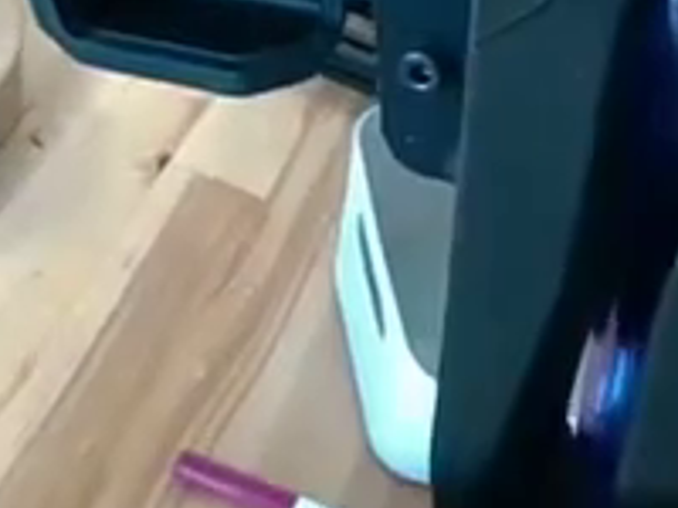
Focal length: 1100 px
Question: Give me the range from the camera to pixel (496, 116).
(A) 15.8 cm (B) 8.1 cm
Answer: B

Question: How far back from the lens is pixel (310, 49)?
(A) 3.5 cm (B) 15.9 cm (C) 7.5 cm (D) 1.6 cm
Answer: B

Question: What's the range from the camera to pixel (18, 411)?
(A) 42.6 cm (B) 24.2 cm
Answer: A

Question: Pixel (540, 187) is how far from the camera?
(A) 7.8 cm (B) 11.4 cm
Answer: A

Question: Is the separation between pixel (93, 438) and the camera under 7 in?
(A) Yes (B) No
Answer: B

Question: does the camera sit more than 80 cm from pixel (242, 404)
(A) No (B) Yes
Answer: A

